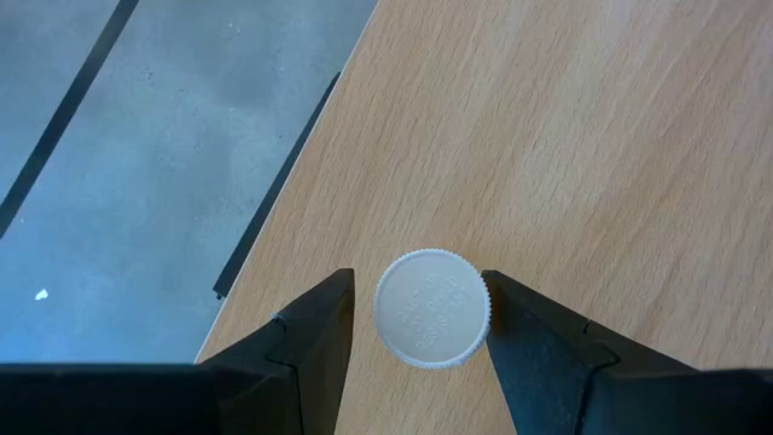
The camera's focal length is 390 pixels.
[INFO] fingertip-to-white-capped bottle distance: 2.8 centimetres
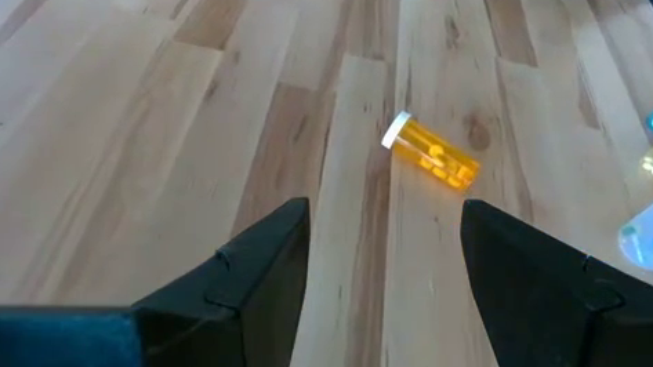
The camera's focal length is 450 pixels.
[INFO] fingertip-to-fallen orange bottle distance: 19.4 centimetres
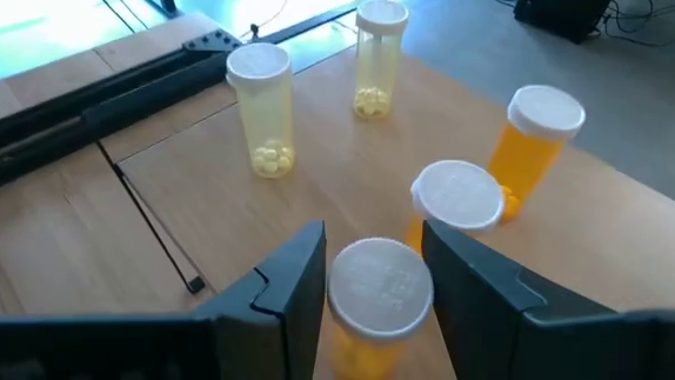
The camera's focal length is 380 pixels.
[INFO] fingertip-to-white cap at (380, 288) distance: 2.2 centimetres
